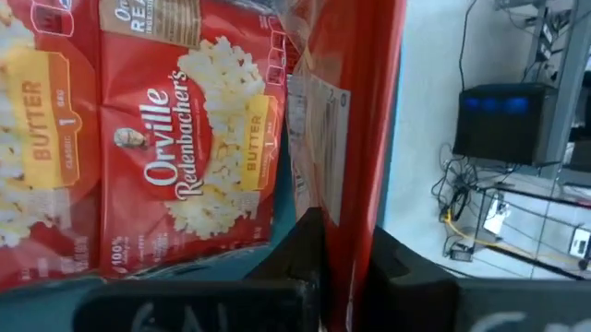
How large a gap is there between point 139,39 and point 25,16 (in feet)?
0.135

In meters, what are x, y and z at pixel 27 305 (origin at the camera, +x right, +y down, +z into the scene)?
(-0.133, 0.068, 0.148)

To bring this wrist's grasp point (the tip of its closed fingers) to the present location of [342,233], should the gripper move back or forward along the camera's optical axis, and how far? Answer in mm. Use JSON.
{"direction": "back", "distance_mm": 37}

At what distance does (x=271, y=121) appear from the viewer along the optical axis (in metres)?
0.195

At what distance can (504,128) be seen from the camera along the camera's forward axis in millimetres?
1663

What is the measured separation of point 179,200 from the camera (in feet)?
0.573

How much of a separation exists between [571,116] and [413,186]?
0.865 m

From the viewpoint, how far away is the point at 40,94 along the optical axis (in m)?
0.128

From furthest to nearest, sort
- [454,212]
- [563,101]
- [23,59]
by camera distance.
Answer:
[454,212] > [563,101] > [23,59]

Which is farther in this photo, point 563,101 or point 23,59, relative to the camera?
point 563,101

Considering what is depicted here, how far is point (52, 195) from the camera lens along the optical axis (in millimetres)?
141

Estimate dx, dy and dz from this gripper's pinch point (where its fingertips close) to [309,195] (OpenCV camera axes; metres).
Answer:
(-0.005, -0.008, 0.005)

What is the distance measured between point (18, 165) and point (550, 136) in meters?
2.091

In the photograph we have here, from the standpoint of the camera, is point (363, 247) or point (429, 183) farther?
point (429, 183)

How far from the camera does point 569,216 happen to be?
2.381 metres

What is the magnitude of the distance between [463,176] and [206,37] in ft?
7.326

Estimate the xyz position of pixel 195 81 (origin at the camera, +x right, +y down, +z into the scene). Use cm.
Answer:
(-5.5, -4.7, 16.3)

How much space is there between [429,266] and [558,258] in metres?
3.256

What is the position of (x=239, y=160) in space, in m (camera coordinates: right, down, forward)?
(-0.036, -0.005, 0.190)

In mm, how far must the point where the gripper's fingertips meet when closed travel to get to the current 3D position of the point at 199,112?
101

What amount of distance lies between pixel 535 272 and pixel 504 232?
55.6cm

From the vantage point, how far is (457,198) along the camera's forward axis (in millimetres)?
2079

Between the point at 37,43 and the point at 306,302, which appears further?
the point at 37,43

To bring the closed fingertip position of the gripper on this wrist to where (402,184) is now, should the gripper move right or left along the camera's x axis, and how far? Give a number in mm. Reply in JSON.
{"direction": "right", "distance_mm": 605}

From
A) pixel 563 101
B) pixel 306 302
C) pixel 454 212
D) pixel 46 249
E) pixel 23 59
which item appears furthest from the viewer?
pixel 454 212

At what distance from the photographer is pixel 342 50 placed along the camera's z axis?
69 mm

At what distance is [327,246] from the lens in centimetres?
8.0
